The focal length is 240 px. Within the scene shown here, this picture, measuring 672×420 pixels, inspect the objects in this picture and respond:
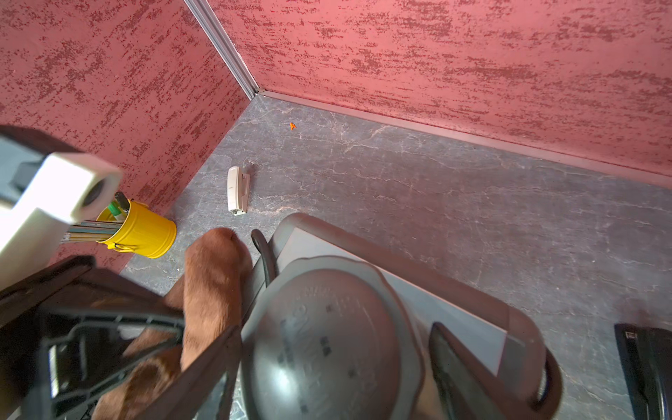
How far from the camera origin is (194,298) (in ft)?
0.48

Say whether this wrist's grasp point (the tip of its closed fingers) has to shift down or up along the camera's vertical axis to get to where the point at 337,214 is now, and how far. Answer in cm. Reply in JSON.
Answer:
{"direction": "up", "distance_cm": 3.4}

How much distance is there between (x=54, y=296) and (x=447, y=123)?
0.58 m

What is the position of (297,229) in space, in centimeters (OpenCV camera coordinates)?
(-2.4, 1.6, 16.8)

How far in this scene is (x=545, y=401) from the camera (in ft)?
0.33

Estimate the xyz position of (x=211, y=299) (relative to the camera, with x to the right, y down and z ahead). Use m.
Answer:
(-0.075, 0.054, 0.146)

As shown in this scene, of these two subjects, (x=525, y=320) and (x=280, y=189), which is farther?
(x=280, y=189)

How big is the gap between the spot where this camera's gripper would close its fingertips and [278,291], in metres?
0.03

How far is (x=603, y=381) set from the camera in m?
0.28

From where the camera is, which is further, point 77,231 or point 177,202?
point 177,202

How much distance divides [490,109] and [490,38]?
122 millimetres

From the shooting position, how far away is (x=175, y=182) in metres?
0.68

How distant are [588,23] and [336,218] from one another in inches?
16.35

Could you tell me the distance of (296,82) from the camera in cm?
64.5

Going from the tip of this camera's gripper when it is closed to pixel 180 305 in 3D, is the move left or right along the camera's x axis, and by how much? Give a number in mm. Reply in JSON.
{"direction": "left", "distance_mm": 103}

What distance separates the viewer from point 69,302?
12.9cm

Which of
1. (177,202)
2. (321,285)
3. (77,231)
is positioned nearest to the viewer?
(321,285)

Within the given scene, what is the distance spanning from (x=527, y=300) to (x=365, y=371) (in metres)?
0.38

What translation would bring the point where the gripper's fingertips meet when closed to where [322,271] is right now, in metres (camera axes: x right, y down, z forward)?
(-0.005, -0.025, 0.004)

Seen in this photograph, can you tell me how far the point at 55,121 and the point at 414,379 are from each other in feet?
2.32

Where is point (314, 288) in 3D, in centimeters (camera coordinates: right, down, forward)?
(-0.7, 3.1, 9.3)

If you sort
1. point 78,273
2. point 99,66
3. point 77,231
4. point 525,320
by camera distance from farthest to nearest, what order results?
point 99,66 → point 77,231 → point 78,273 → point 525,320

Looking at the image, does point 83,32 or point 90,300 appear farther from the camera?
point 83,32

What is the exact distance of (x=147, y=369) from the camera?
0.504 ft

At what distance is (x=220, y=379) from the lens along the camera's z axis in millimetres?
82

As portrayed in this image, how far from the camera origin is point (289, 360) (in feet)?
0.27
